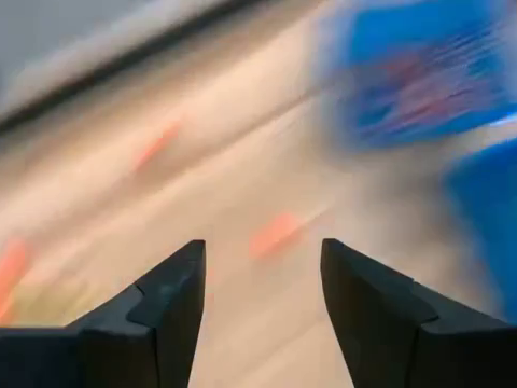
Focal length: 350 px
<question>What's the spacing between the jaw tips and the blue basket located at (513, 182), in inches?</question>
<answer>11.7 in</answer>
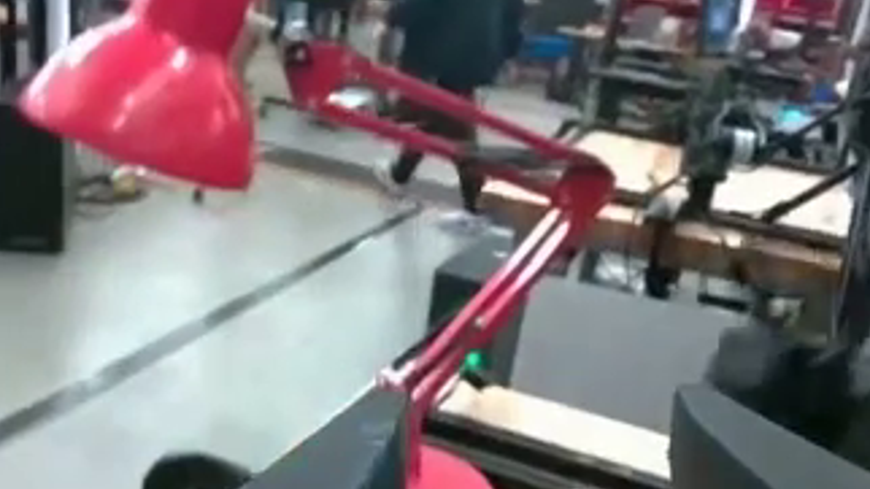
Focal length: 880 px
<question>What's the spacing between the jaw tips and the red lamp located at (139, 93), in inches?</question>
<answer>15.0 in</answer>
